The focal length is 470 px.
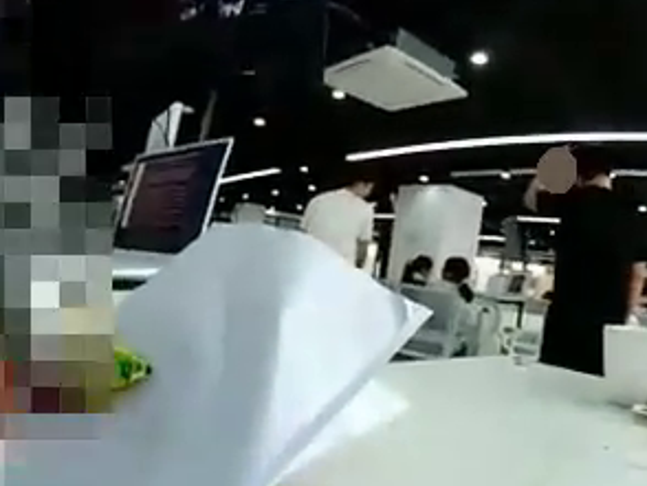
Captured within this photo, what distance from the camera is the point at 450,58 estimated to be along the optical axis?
3549 mm

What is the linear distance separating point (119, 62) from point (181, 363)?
899 mm

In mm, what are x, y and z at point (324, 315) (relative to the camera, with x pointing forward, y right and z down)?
(262, 0, 41)

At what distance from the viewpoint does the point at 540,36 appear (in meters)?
2.925

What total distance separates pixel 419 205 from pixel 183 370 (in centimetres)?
570.1

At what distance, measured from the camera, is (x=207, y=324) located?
0.921 feet

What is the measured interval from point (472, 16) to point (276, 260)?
3292 millimetres

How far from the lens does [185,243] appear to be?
80.9 centimetres

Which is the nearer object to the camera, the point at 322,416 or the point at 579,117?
the point at 322,416

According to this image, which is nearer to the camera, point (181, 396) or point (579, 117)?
point (181, 396)

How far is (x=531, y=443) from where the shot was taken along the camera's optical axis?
1.539 ft

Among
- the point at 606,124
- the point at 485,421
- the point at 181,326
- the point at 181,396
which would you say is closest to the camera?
the point at 181,396

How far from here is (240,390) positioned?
0.226 meters

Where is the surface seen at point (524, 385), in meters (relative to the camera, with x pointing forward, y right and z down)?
(0.805, 0.385, 0.274)

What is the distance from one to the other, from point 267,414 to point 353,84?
147.20 inches

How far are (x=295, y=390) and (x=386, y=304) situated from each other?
8.0 cm

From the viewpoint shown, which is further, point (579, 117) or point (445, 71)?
point (579, 117)

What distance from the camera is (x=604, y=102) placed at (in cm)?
347.8

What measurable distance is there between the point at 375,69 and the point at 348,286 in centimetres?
335.9

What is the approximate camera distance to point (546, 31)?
2.847m

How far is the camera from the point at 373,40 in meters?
3.155

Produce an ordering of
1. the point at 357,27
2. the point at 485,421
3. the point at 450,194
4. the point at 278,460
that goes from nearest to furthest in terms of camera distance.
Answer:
the point at 278,460, the point at 485,421, the point at 357,27, the point at 450,194

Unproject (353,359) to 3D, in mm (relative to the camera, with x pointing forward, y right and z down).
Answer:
(238, 15, 61)
